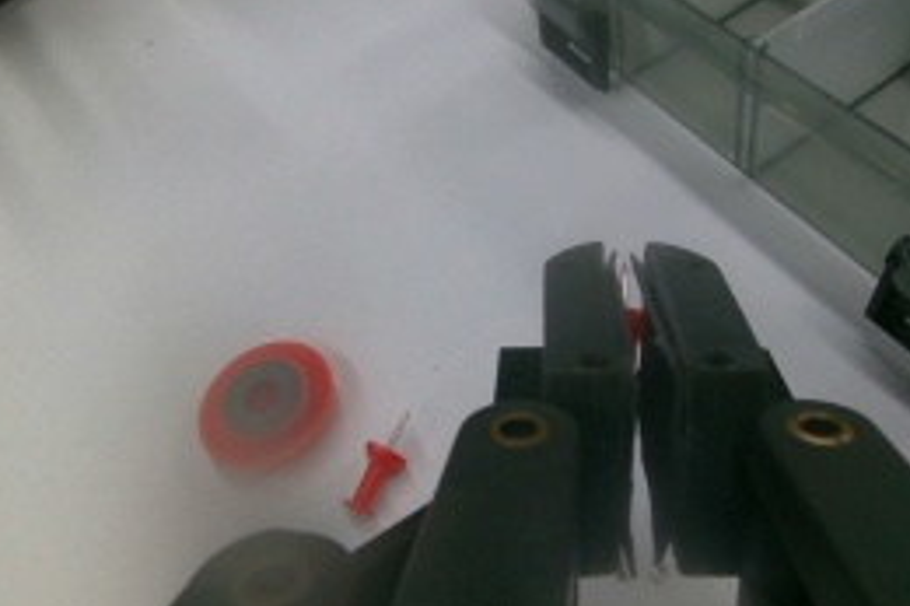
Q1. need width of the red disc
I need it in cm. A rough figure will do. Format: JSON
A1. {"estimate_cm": 3}

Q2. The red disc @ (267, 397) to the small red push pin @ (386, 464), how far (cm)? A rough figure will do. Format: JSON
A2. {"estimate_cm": 3}

